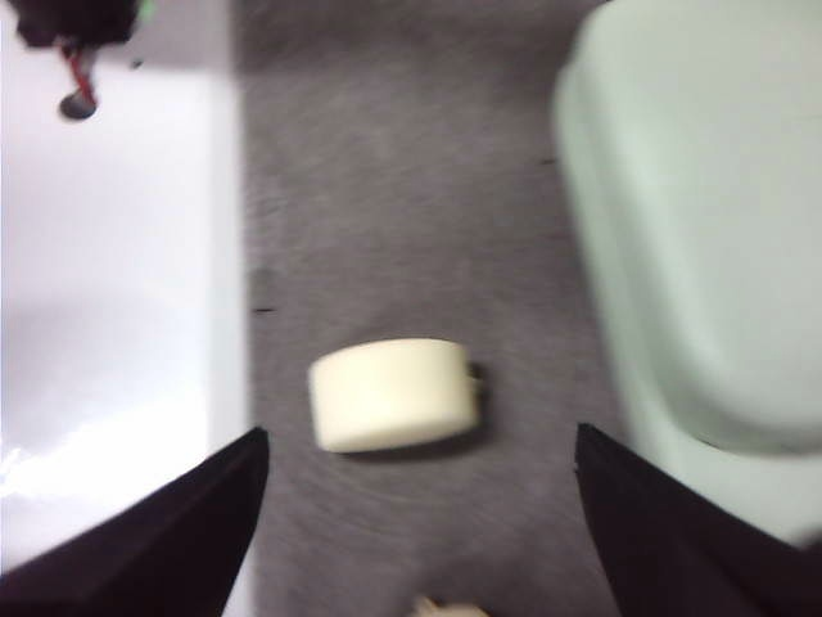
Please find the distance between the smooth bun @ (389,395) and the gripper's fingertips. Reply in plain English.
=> Roughly 85 millimeters.
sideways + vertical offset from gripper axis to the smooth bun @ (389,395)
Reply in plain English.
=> Shift 12 millimeters left and 32 millimeters down.
